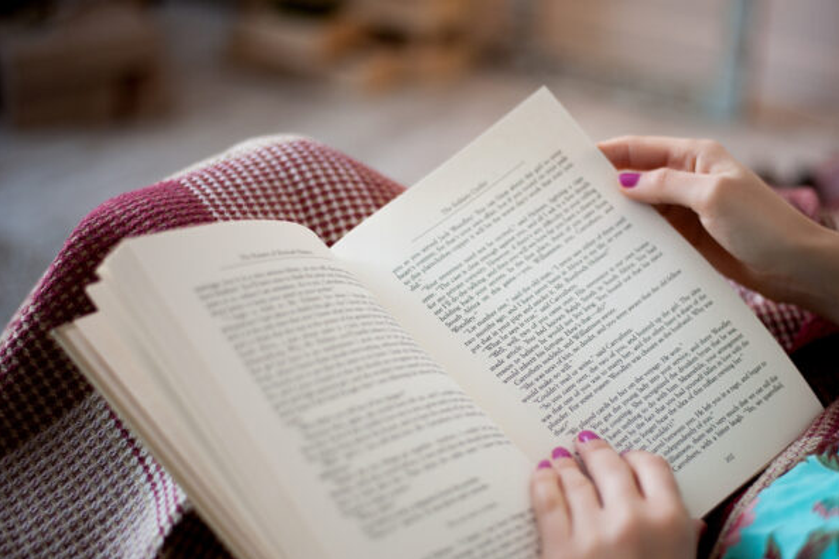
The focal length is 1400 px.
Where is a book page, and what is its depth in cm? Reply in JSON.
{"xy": [579, 309], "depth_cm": 57.5}
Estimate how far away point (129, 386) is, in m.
0.50
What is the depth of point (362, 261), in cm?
57.7
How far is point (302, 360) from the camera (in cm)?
51.0
